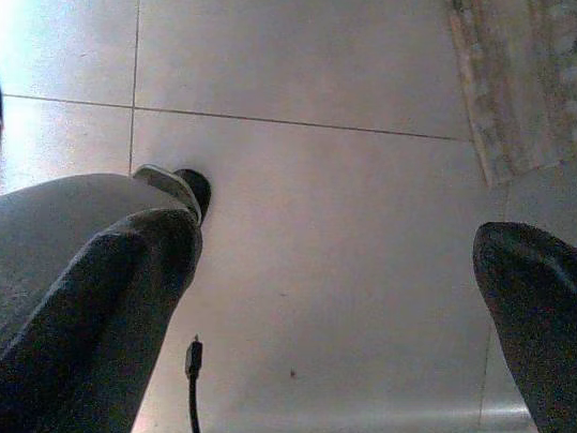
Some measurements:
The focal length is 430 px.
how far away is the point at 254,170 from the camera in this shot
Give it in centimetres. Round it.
61
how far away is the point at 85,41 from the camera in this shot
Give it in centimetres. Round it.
55
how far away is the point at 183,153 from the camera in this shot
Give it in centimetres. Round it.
59
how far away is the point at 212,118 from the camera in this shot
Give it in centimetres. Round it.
59
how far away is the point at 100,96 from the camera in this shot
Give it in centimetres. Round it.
56
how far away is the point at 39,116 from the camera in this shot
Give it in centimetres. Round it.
56
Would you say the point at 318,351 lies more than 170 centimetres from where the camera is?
no
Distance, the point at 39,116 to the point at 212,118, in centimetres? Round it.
22
